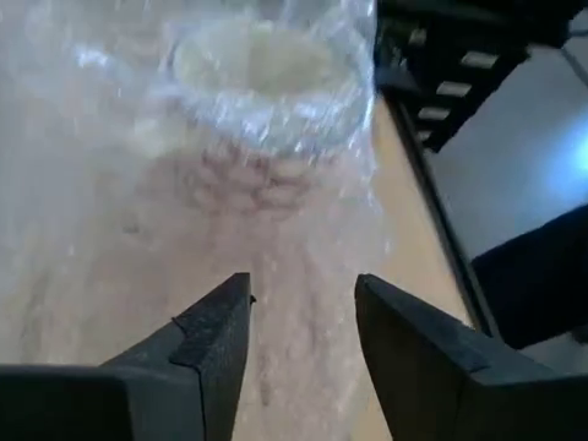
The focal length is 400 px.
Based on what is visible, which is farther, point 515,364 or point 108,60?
point 108,60

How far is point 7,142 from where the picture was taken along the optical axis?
0.226 m

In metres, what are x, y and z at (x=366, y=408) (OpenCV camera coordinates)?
(0.039, 0.101, 0.215)

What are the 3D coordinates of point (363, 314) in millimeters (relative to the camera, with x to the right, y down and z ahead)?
(16, 23, 97)

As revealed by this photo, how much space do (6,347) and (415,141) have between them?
1.045 feet

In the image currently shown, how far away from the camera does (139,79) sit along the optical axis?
0.284 metres

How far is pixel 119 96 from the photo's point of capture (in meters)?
0.271

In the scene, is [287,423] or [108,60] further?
[108,60]

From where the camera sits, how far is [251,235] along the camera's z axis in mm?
247

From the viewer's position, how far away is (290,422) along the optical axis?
0.198 meters

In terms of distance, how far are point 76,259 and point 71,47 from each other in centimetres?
17.6

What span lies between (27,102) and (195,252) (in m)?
0.152

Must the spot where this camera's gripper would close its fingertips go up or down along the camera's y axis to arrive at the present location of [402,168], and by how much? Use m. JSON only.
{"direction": "up", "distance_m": 0.062}

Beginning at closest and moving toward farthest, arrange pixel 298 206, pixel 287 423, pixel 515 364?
pixel 515 364
pixel 287 423
pixel 298 206

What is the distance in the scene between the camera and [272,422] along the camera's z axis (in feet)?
0.639

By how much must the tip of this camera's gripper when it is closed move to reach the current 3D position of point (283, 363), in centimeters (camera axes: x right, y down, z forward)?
(-0.7, 5.7, 10.3)

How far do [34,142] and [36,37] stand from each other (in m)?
0.102

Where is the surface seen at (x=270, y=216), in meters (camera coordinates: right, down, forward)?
(-0.016, -0.003, 0.259)

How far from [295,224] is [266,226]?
0.020m

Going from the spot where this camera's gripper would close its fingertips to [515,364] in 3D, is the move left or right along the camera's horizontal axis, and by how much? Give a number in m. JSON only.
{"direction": "right", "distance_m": 0.033}

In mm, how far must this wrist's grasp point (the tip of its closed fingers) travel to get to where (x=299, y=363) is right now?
120

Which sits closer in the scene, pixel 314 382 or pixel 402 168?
pixel 314 382

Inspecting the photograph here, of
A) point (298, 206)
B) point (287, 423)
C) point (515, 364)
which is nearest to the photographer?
point (515, 364)

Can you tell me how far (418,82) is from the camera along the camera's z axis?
411 millimetres

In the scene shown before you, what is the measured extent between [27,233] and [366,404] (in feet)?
0.674

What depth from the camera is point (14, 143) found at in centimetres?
22.7

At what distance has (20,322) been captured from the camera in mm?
179
